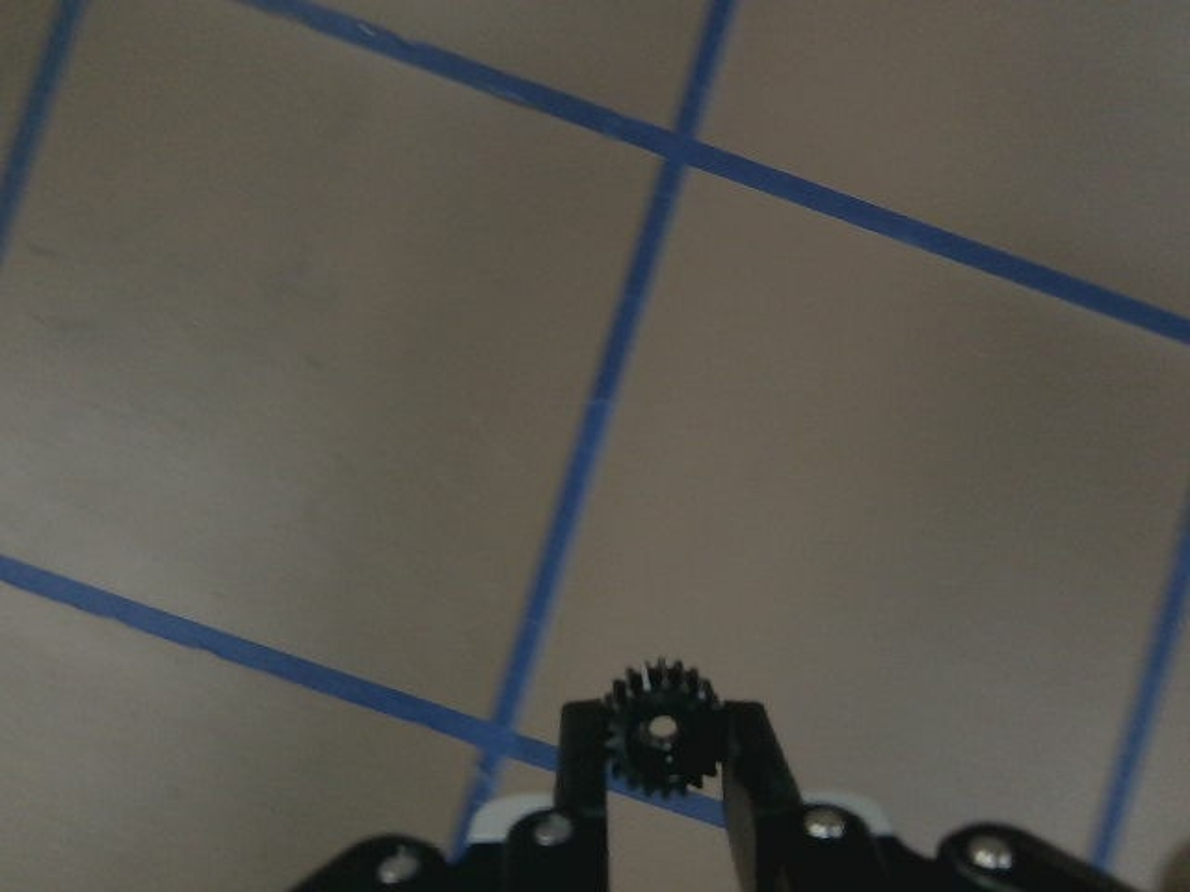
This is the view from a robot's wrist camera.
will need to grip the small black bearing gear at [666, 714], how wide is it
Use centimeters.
1.9 cm.
